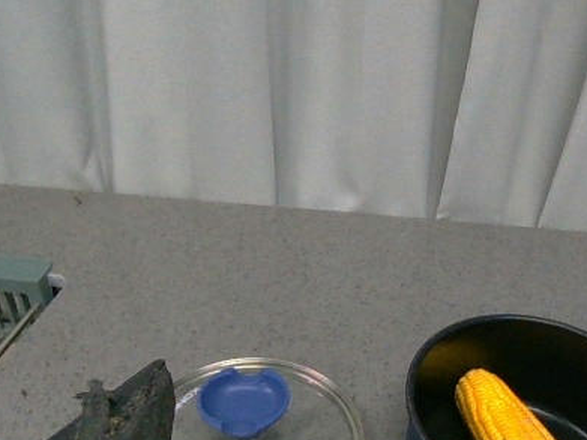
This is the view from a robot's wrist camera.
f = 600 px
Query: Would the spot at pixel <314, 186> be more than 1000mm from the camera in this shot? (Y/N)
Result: N
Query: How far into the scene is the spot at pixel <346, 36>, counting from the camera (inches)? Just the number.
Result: 25.4
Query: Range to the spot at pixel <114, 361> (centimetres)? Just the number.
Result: 51.3
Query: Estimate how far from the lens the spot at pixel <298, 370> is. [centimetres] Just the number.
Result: 48.8
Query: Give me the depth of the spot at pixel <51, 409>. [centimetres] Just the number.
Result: 46.8
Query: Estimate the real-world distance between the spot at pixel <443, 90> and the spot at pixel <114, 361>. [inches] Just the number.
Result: 17.1
